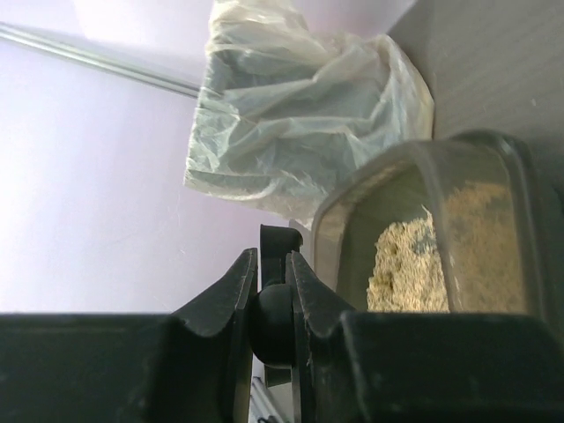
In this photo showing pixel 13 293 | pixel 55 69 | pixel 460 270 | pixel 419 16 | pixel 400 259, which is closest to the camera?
pixel 460 270

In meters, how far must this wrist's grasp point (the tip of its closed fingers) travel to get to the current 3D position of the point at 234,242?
0.80

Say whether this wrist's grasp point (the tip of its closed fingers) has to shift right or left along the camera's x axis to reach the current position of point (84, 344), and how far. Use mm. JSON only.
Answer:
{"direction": "left", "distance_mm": 16}

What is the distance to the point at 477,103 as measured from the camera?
1.152 feet

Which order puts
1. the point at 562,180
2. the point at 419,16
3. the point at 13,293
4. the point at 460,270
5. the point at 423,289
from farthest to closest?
the point at 13,293, the point at 419,16, the point at 423,289, the point at 562,180, the point at 460,270

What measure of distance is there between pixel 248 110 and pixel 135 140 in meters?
0.63

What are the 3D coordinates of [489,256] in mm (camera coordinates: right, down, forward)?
(120, 23, 194)

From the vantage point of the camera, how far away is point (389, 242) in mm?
426

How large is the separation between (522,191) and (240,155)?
28.9cm

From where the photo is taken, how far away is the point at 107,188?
884 mm

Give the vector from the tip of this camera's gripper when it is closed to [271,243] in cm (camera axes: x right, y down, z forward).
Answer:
(-0.1, -0.1, 5.6)

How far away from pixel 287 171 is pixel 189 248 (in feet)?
1.79

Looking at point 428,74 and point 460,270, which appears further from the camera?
point 428,74

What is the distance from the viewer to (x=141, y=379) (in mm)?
32

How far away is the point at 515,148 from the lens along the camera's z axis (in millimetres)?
220

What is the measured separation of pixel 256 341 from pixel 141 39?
0.88 metres

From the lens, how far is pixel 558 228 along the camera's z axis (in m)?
0.21

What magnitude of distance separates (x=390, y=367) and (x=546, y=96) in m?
0.34

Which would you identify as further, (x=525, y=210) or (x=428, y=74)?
(x=428, y=74)

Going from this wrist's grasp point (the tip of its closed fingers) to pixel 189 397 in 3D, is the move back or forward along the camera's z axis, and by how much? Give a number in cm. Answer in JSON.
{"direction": "back", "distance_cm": 10.2}

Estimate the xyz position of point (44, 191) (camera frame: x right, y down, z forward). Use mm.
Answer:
(-578, -59, 850)

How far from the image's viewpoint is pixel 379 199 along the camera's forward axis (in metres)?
0.40

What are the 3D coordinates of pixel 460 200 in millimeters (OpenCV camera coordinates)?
(108, -9, 203)

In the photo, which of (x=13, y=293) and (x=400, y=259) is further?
(x=13, y=293)

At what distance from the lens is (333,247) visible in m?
0.42

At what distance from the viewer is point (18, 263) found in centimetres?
82.0

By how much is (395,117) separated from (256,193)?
20.5 cm
